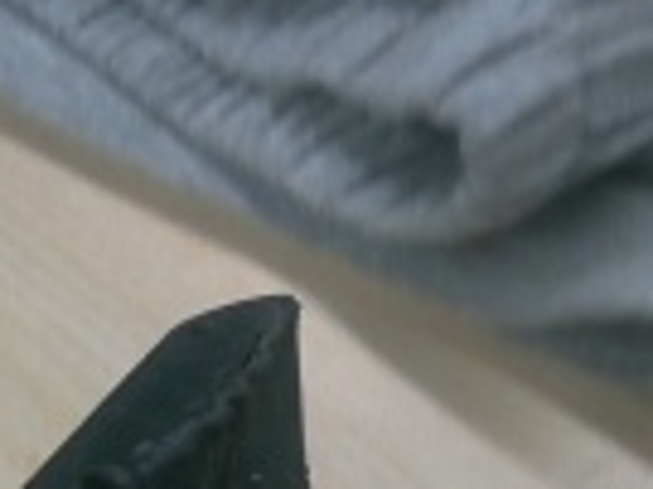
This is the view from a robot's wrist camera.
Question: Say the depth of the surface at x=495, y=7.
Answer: 13.0 cm

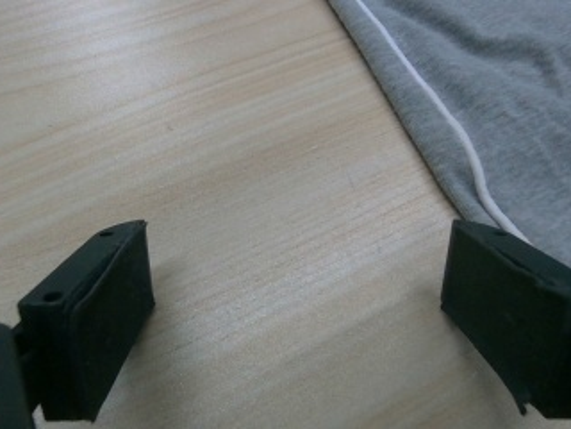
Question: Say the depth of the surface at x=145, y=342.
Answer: 10.0 cm

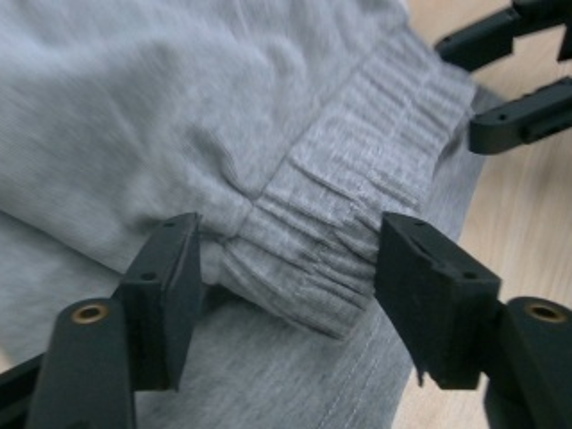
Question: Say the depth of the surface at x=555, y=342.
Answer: 5.9 cm

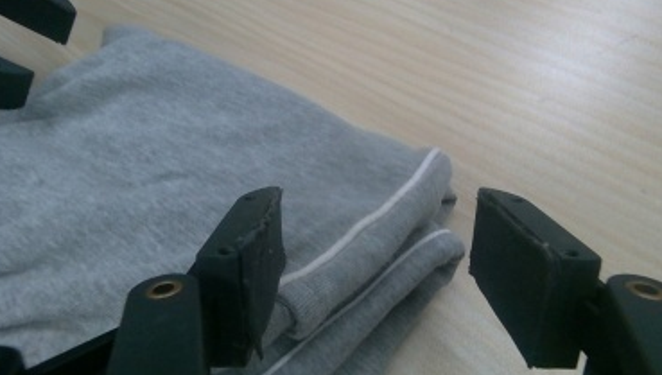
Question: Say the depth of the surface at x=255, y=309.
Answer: 7.3 cm

